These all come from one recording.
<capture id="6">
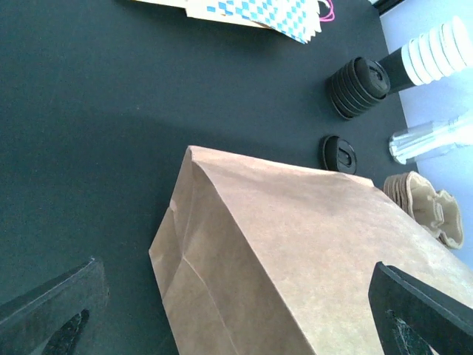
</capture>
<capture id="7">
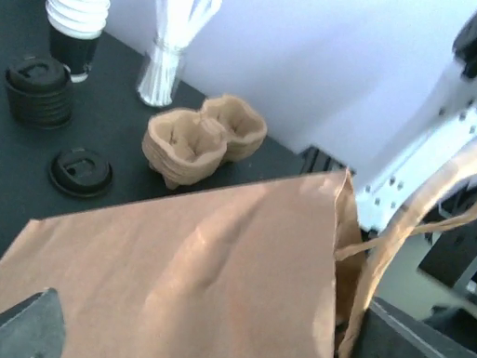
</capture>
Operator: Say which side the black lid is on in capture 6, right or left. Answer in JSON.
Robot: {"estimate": "right"}
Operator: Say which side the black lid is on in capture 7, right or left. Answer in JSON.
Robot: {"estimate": "left"}
